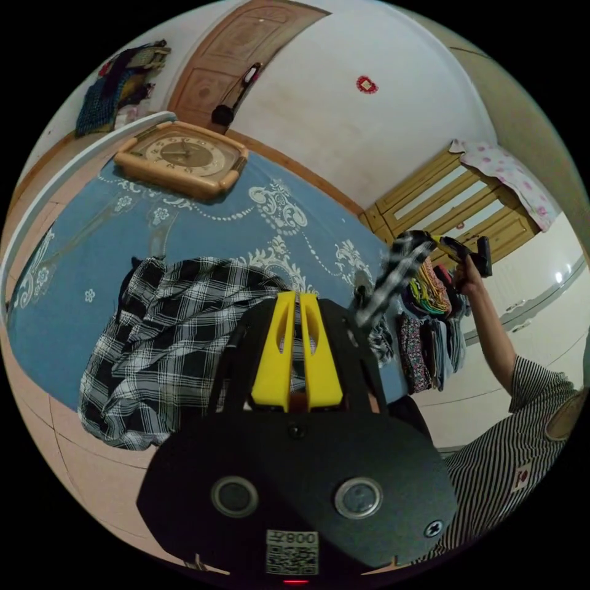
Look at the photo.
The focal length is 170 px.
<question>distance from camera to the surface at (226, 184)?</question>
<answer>0.434 meters</answer>
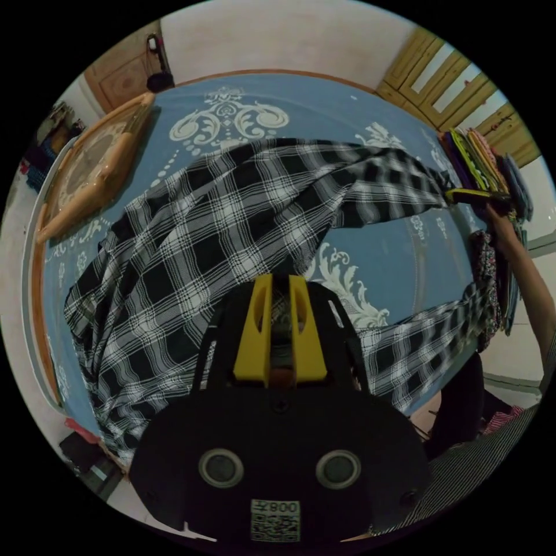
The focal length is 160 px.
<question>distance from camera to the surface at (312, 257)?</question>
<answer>0.243 meters</answer>
